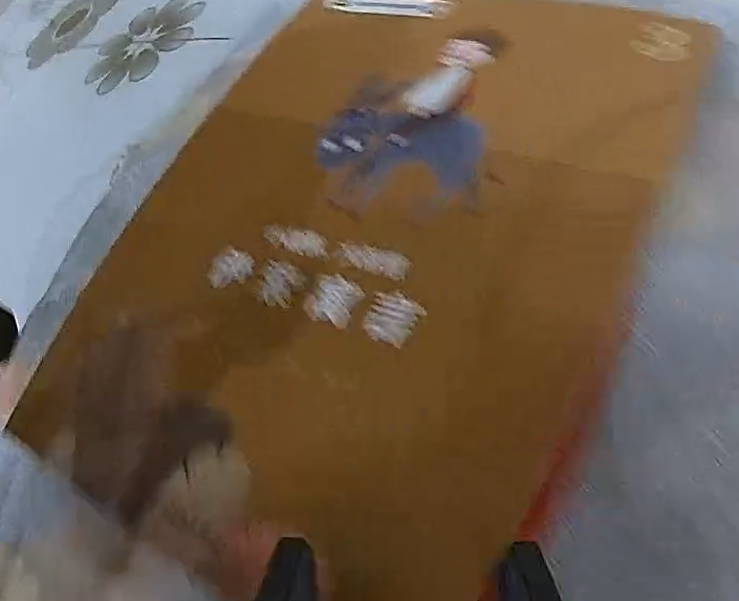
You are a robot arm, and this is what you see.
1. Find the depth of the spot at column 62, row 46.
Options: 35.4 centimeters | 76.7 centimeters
35.4 centimeters
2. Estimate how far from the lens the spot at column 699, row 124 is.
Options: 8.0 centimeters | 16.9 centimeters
16.9 centimeters
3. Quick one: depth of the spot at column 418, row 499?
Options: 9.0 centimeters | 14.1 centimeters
14.1 centimeters
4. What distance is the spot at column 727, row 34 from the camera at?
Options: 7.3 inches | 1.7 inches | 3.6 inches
7.3 inches
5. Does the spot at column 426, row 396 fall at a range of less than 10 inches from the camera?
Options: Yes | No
Yes
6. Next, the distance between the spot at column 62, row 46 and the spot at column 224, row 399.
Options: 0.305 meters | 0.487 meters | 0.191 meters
0.305 meters
